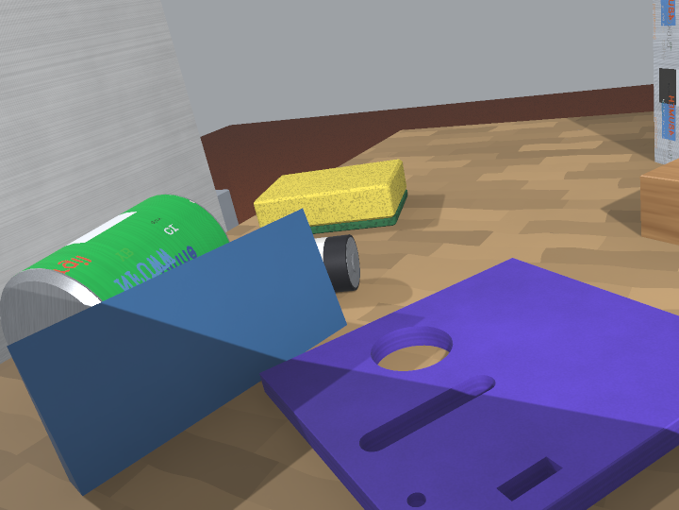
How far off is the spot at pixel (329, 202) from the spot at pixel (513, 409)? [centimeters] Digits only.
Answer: 26.2
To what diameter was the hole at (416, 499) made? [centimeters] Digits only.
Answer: 0.6
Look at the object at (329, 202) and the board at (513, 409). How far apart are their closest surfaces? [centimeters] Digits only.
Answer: 12.8
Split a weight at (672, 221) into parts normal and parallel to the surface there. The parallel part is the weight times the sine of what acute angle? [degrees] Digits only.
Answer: 90
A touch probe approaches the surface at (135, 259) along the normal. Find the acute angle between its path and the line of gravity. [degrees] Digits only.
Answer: 48
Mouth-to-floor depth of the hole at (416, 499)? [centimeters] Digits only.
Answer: 0.3
